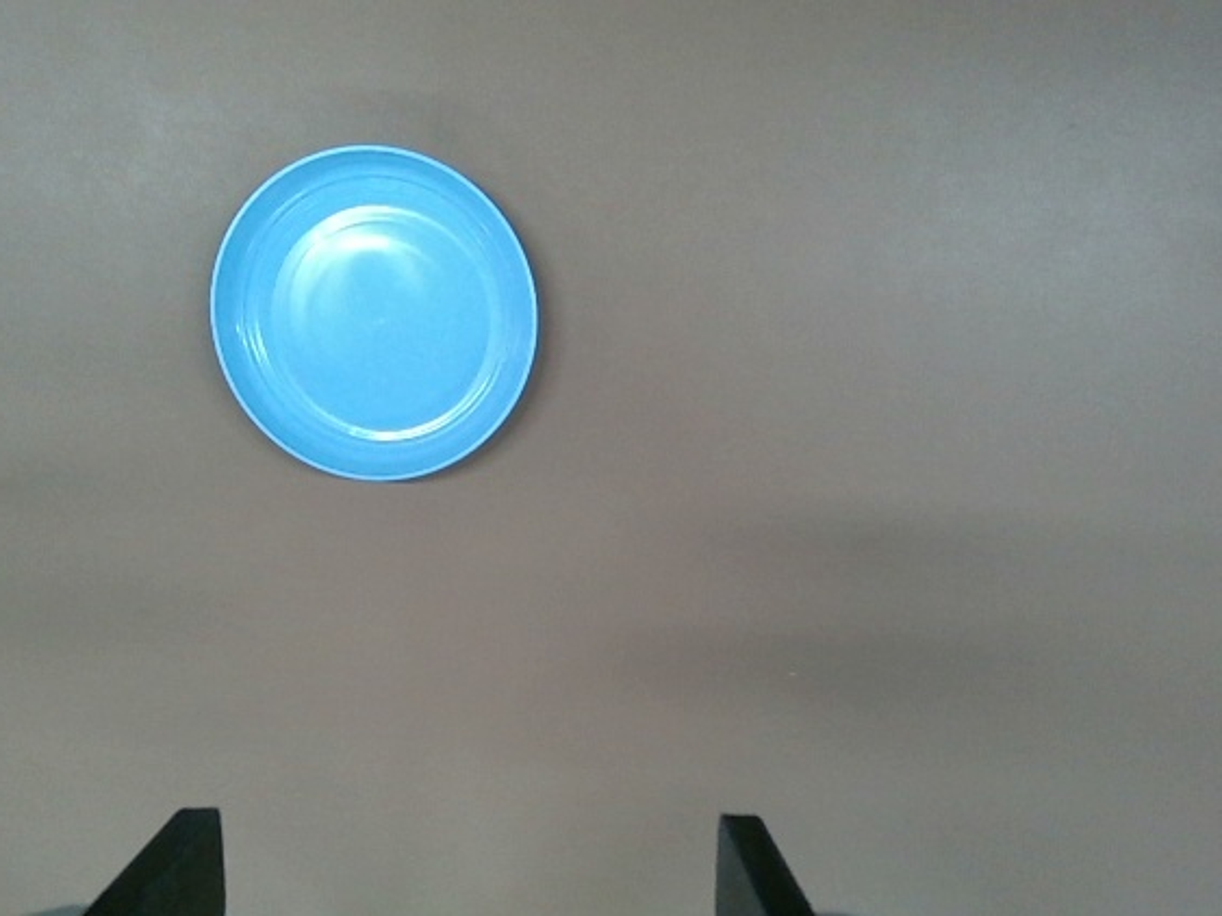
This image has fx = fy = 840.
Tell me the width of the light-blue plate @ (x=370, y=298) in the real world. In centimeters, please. 19.8cm
